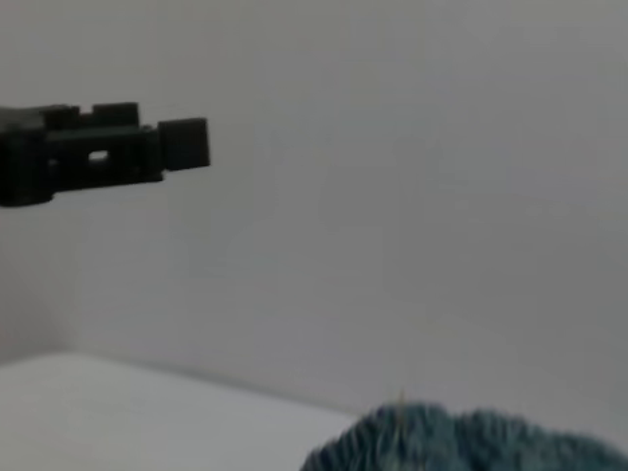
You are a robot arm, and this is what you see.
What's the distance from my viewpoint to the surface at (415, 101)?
0.493 m
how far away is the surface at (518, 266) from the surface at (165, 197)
0.306 m
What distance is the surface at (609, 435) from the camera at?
0.442 m
